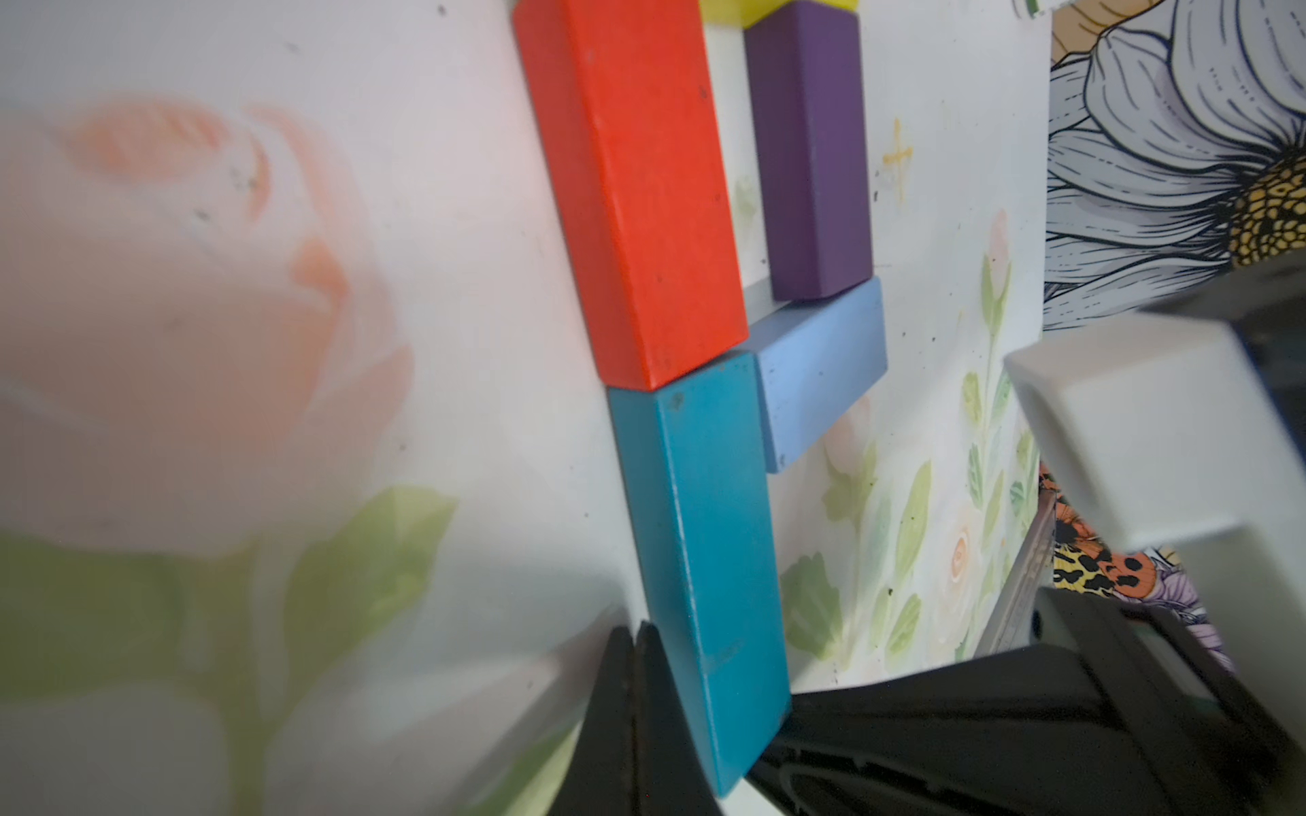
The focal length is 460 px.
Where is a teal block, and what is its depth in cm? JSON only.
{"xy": [686, 429], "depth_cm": 8.4}
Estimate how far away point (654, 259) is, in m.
0.075
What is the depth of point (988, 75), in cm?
22.4
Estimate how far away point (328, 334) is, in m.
0.061
